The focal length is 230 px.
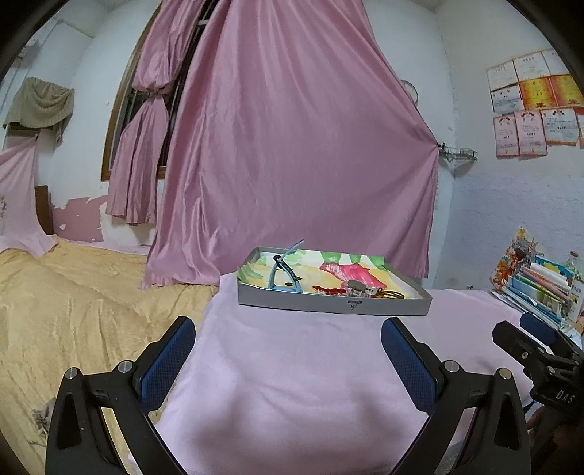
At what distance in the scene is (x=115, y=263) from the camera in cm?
109.4

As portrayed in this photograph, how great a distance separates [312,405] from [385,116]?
53.80 inches

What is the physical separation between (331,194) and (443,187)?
2.844 feet

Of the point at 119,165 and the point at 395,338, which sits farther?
the point at 119,165

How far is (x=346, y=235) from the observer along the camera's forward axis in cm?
117.9

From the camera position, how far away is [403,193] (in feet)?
3.780

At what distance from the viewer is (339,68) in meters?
0.941

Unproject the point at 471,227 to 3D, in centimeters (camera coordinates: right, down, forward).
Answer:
(116.7, -17.2, 107.8)

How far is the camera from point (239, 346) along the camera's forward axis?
9.42 inches

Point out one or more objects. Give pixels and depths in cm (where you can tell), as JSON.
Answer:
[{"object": "grey hair clip", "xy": [360, 287], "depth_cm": 35.6}, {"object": "yellow bedspread", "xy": [73, 303]}, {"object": "light blue watch strap", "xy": [288, 272], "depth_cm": 34.5}, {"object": "shallow grey tray", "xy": [329, 305], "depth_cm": 33.4}, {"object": "large pink curtain", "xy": [292, 146], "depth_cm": 106.8}]

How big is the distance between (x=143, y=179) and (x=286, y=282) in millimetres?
1275

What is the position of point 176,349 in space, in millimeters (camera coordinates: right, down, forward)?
(-49, 42, 84)

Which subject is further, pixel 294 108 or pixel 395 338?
pixel 294 108

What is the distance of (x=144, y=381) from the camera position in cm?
5.7

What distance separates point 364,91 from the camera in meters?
0.979

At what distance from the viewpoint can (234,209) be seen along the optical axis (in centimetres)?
105.9

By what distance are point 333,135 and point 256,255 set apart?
2.933ft
